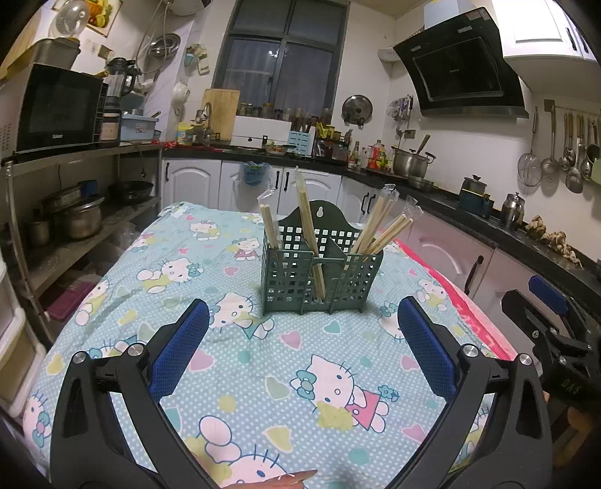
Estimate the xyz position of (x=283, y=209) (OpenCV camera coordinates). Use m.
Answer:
(-0.115, -0.204, 1.583)

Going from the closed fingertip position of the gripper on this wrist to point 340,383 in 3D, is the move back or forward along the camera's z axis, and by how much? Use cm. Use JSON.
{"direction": "forward", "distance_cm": 9.9}

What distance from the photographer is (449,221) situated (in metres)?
0.639

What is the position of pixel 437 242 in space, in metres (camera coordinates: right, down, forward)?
(0.475, 0.009, 0.702)

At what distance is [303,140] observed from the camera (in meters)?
1.921

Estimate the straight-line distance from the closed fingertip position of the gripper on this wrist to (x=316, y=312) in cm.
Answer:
24.2

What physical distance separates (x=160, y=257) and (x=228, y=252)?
0.501 feet

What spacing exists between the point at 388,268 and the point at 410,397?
14.68 inches

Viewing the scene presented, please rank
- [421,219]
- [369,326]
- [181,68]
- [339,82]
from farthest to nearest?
[339,82] > [181,68] > [421,219] > [369,326]

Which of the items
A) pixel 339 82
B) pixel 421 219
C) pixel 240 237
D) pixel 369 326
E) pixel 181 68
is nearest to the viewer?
pixel 369 326

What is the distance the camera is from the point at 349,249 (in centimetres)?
40.4

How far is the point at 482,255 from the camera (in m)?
0.508

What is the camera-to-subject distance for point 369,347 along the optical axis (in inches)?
11.56

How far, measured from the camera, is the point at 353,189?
54.75 inches

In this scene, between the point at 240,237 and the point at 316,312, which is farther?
the point at 240,237

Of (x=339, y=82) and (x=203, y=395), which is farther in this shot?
(x=339, y=82)

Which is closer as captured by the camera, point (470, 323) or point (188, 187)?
point (470, 323)

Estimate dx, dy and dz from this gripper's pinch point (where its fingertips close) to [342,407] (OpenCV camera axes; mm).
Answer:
(46, 146, 68)

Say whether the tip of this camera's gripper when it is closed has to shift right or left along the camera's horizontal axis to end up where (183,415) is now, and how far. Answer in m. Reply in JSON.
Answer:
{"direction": "left", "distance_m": 0.113}

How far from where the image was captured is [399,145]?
175.6 cm

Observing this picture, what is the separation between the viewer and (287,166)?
1477 mm

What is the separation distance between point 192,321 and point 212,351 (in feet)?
0.633

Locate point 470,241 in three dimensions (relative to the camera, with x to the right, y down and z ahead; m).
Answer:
(0.509, 0.007, 0.557)

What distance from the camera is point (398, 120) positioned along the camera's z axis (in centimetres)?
174.2

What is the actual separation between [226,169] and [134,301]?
127.0 centimetres

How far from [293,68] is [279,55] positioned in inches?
8.21

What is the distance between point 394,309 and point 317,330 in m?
0.167
